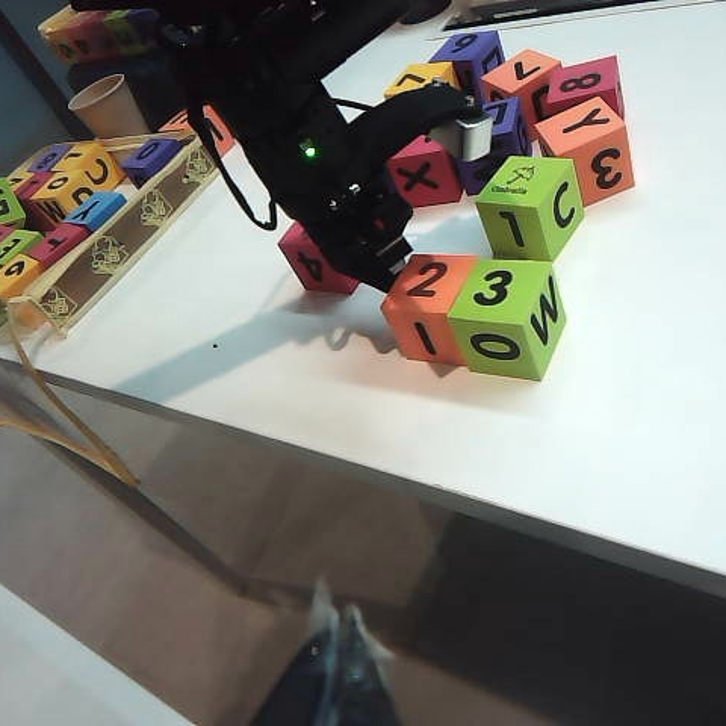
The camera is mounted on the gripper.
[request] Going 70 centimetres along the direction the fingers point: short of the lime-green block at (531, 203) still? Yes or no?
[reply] no
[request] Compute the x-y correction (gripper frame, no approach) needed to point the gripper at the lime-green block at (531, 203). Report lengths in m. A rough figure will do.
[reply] It's 0.08 metres right and 0.07 metres down in the gripper's frame.
